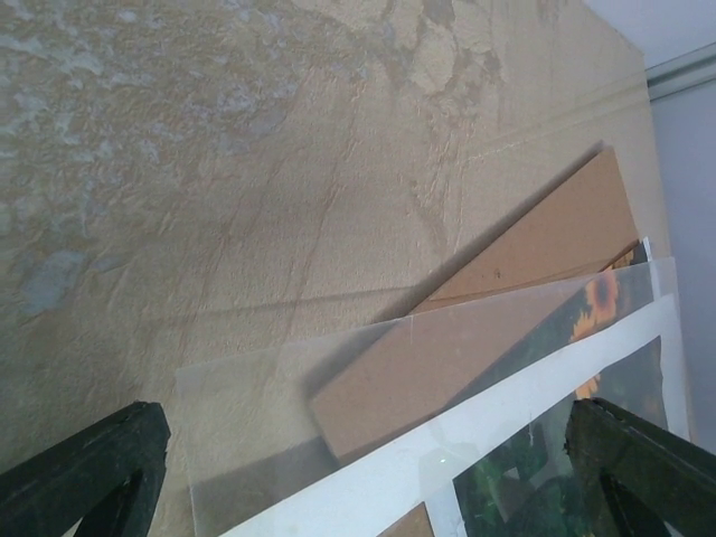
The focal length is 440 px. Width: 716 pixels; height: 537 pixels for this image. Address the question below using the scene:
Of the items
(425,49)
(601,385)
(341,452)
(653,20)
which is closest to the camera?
(341,452)

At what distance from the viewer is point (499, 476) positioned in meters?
0.186

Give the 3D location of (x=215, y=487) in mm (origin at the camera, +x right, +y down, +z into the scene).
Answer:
(-38, 57, 113)

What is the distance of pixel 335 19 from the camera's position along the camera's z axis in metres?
0.157

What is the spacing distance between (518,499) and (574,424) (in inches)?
5.00

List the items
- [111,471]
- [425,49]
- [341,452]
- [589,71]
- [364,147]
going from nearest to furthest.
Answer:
1. [111,471]
2. [341,452]
3. [364,147]
4. [425,49]
5. [589,71]

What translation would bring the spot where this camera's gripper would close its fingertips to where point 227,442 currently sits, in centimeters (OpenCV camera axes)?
(-3.7, 1.2, 2.1)

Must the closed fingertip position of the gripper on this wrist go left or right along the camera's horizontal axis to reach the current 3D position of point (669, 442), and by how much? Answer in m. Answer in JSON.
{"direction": "right", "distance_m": 0.048}

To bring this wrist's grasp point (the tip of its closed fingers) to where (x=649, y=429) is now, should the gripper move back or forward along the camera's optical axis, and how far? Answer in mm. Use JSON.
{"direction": "back", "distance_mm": 22}

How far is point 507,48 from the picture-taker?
9.41 inches

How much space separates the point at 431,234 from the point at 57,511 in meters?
0.147

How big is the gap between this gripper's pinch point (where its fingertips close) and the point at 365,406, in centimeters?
5.1

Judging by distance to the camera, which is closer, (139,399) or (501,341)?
(139,399)

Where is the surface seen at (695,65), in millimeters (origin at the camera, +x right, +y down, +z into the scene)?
(333, -203, 429)

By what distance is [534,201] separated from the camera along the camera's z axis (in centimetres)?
24.1

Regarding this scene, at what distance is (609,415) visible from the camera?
0.260ft

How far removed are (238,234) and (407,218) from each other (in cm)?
7.2

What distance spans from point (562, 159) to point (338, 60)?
17.6 cm

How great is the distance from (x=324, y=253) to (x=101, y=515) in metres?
0.090

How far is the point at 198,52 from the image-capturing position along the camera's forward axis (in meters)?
0.122

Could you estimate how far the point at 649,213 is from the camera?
374 mm

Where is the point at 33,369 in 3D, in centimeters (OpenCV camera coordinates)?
(-6.9, 2.1, 9.1)

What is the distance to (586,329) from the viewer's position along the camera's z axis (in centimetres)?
25.8

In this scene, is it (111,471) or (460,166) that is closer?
(111,471)

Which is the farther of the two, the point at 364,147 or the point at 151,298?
the point at 364,147

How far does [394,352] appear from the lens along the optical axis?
0.155 metres

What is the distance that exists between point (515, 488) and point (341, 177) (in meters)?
0.155
